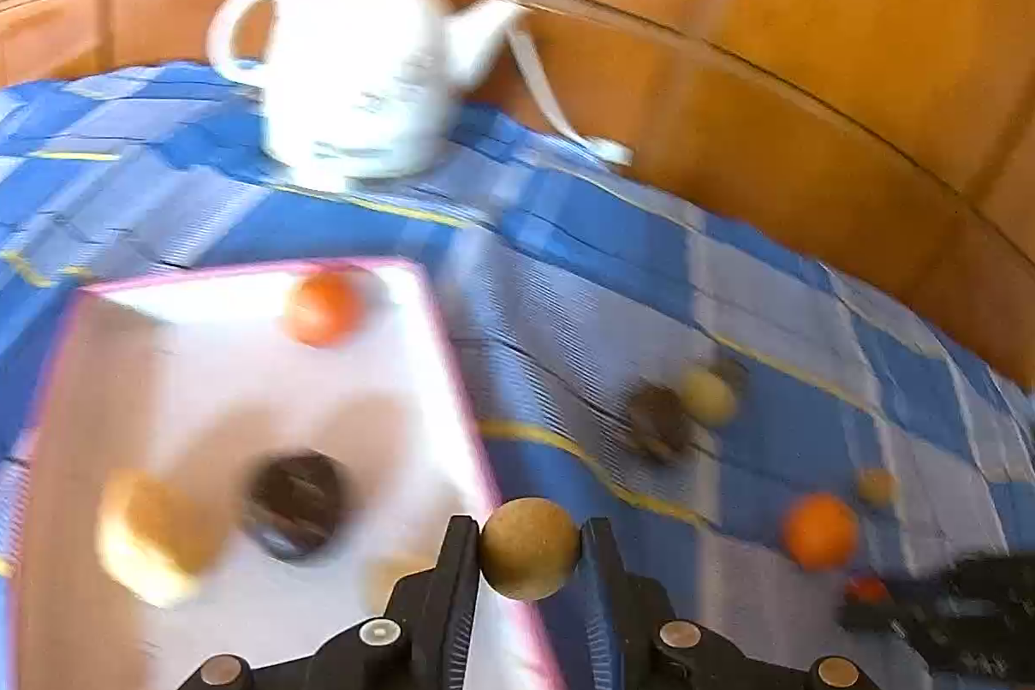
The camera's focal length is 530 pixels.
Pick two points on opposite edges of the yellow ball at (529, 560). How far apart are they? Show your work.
Physical span ≈ 2.4 cm
Opposite edges: (529, 498), (529, 600)
Span in the image = 600 − 498 = 102 px
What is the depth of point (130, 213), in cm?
27.7
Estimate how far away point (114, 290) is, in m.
0.21
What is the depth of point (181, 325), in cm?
23.9
